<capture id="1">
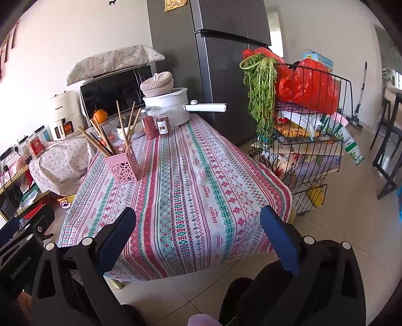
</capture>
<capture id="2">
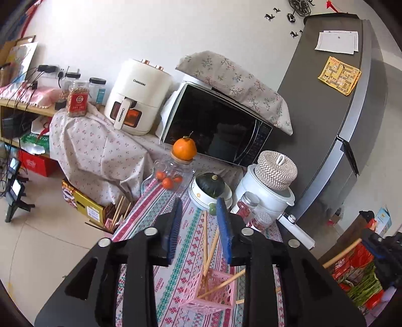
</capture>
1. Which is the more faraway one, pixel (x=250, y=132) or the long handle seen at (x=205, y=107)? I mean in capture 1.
pixel (x=250, y=132)
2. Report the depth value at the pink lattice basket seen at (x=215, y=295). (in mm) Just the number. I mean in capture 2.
232
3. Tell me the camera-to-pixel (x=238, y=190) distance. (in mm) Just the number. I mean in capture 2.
581
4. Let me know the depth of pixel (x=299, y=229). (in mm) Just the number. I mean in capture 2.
481
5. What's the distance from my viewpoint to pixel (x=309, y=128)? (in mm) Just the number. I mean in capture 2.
641
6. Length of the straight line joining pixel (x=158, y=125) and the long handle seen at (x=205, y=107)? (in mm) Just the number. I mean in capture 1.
231
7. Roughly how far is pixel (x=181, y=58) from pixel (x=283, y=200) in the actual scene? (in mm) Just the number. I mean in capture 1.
948
